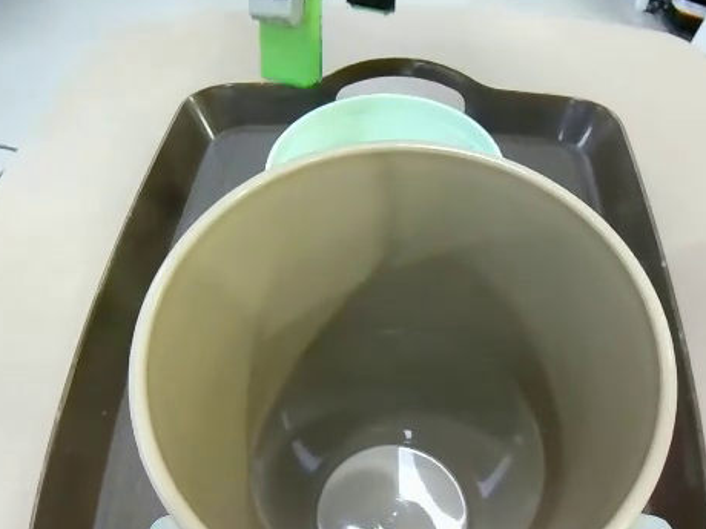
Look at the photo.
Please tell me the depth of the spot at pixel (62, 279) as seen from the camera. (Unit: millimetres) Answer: Around 301 mm
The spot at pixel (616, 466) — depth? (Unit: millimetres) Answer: Around 100 mm
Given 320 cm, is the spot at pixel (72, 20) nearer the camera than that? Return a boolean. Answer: True
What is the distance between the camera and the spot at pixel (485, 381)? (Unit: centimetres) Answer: Around 16.5 cm
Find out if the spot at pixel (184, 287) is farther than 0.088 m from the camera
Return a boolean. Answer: True
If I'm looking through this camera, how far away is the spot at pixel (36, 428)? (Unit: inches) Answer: Around 9.7 in
